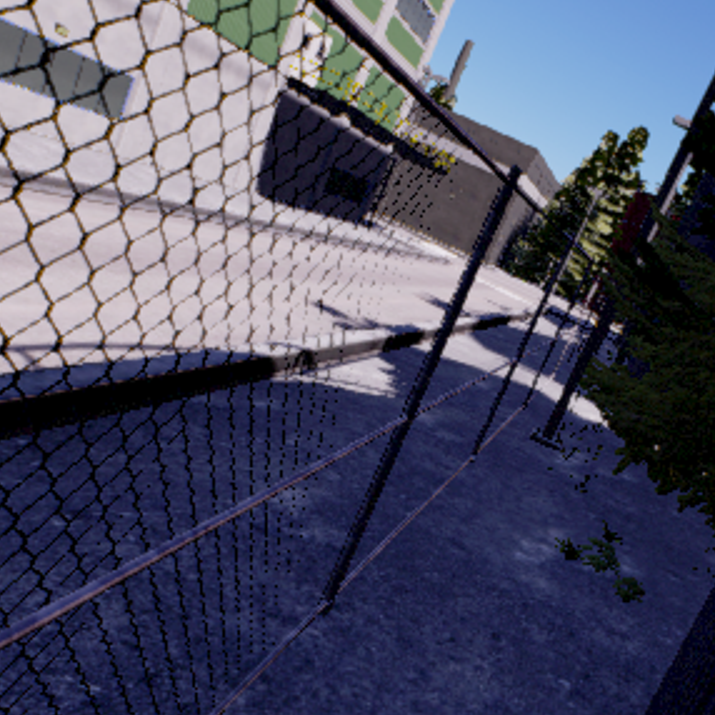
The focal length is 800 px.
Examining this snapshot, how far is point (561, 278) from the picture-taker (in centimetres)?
7261

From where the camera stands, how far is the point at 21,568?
4.94 metres

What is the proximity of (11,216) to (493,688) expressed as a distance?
1167cm

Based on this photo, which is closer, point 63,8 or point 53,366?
point 53,366

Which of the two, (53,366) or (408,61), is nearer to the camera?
(53,366)

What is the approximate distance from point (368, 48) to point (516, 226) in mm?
79242

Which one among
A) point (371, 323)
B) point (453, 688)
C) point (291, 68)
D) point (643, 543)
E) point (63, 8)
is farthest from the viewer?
point (291, 68)

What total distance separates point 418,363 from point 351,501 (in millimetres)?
9468

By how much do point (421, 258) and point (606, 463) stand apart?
3225cm

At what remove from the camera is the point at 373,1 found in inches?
1576

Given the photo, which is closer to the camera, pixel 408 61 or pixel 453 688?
pixel 453 688

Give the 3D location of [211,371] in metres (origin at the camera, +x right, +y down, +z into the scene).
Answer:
(-1.55, 0.19, 9.41)

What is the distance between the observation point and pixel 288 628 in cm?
511

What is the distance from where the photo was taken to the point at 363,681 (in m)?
4.82

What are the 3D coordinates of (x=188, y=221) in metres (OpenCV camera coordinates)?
(-4.05, -3.39, 21.73)

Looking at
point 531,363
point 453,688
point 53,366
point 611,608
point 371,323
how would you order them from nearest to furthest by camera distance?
point 453,688 < point 611,608 < point 53,366 < point 371,323 < point 531,363

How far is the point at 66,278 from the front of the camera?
38.3 feet

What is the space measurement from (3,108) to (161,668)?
2246 centimetres

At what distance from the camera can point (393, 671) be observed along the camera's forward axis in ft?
16.5

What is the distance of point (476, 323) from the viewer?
24673 mm

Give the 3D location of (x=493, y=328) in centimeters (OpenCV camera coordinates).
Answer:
(518, -100, 2900)

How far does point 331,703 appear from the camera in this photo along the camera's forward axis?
451 cm

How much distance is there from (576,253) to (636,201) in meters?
8.72
